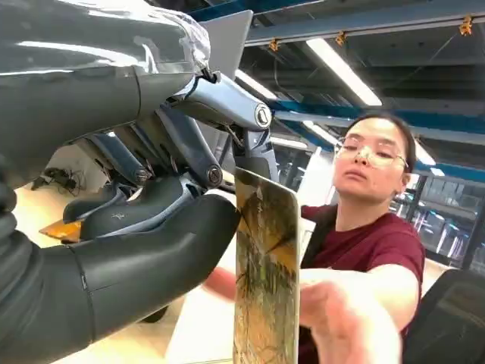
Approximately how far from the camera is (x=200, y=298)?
0.470 metres

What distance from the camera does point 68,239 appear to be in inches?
32.72

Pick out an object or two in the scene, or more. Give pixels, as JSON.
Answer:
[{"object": "card", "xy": [266, 272]}]

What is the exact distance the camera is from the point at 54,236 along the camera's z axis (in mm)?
819

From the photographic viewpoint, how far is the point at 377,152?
71.4cm
